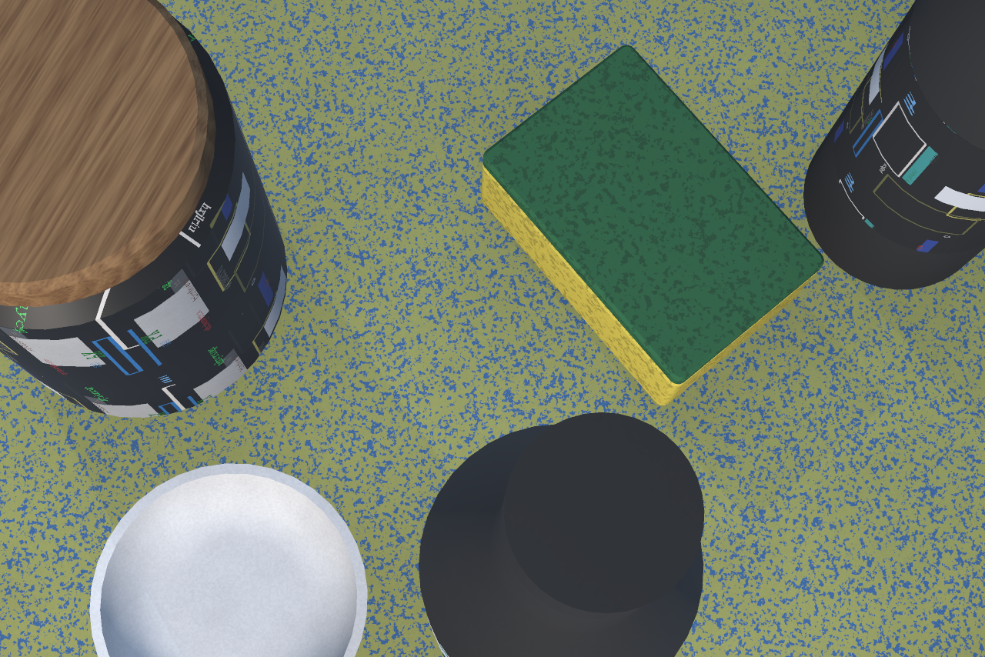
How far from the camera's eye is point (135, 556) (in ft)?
1.428

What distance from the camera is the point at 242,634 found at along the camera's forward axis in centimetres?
43.6

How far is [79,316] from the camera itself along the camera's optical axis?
34.1 centimetres

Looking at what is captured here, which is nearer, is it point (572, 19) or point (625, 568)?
point (625, 568)

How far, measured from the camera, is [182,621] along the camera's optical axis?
1.434 ft

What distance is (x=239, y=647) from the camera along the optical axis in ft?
1.429

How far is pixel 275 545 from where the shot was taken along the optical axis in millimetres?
443

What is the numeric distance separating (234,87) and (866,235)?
20.7 centimetres

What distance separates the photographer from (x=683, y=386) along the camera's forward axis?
0.441 metres

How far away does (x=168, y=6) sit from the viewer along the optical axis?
0.489 meters

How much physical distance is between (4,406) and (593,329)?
0.184 m

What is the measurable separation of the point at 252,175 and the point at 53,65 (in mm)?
66

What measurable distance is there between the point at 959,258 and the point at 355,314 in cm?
18.5

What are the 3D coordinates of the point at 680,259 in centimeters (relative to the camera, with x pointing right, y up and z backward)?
(5.5, 2.0, -43.0)

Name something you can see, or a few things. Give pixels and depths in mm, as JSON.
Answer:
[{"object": "bowl", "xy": [229, 571], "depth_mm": 441}, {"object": "sponge", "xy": [646, 223], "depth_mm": 433}]

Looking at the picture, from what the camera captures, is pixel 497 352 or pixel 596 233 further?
pixel 497 352

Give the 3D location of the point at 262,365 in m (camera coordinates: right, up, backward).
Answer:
(-0.072, -0.011, -0.460)

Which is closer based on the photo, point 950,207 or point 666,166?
point 950,207
